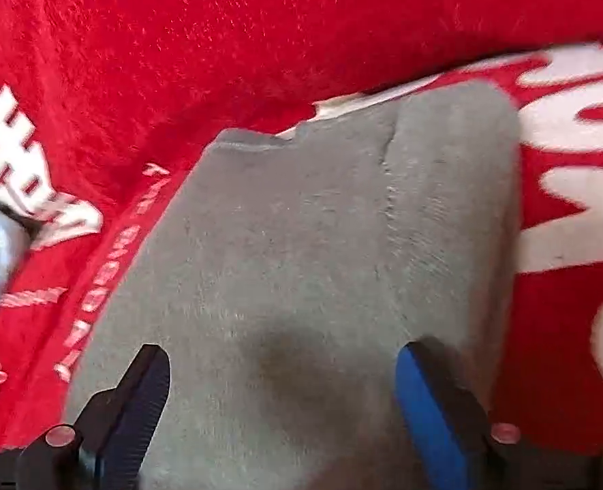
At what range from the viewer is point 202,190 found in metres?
0.255

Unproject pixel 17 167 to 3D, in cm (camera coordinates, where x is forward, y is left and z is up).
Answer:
(57.3, 47.1, 12.9)

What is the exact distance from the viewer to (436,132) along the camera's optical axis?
0.187m

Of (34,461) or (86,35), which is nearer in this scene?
(34,461)

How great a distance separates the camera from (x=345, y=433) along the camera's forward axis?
4.82 inches

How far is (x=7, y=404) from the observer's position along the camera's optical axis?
41.3 centimetres

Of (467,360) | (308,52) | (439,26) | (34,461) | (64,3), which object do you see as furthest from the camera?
(64,3)

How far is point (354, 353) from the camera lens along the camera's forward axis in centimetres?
14.0

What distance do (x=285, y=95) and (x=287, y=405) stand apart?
0.253 meters

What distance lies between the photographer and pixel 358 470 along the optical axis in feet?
0.369

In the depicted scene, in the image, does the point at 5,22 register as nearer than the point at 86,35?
No

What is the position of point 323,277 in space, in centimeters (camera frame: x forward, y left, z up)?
(16.7, -0.9, -1.3)

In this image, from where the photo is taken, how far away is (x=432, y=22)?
9.16 inches

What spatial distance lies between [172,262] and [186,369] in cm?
7.0

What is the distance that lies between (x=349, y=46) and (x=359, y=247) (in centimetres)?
16.8

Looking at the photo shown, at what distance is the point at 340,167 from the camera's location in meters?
0.208

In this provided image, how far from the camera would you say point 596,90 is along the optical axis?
19.4 centimetres

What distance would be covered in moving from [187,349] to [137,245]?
10.24 inches

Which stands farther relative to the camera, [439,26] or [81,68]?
[81,68]

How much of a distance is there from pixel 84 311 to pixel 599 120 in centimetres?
45.2

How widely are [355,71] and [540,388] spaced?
0.243 m

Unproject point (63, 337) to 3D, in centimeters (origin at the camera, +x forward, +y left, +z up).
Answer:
(37.6, 24.5, -9.6)

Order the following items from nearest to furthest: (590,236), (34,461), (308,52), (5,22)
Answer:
(34,461) < (590,236) < (308,52) < (5,22)
